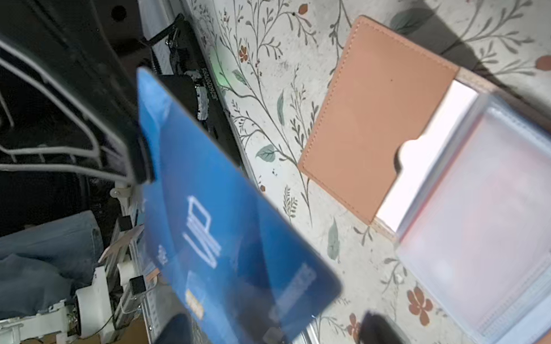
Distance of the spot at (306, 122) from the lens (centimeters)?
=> That's 29 cm.
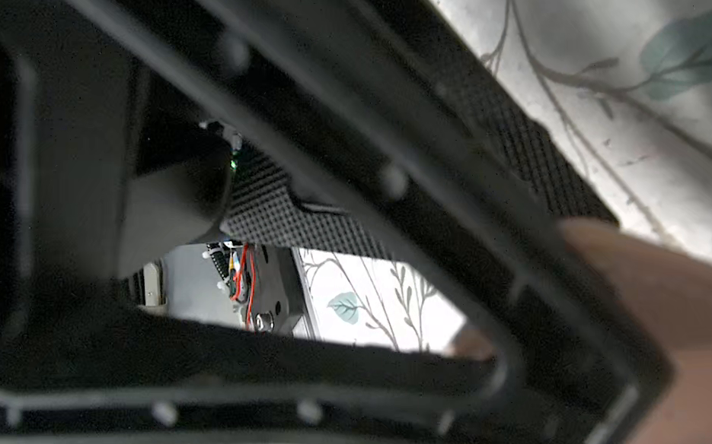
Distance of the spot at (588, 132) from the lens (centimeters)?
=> That's 12 cm.
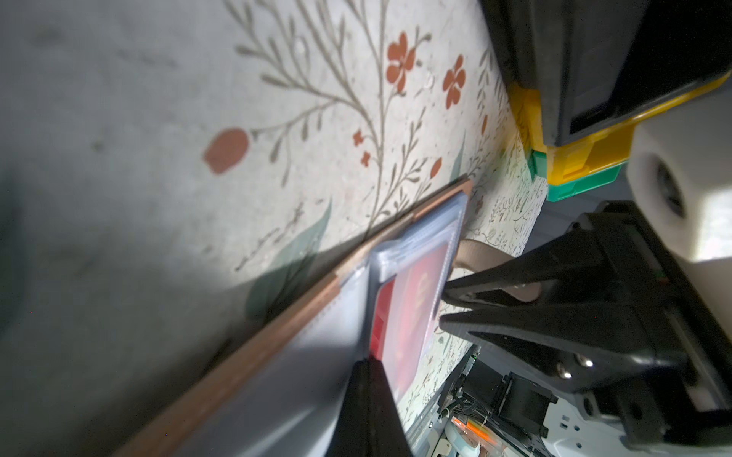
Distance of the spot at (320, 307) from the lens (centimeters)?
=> That's 7 cm.
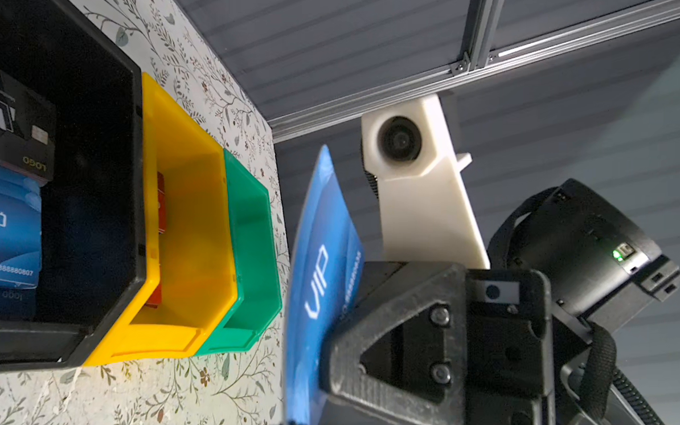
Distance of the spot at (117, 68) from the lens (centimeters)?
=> That's 23 cm.
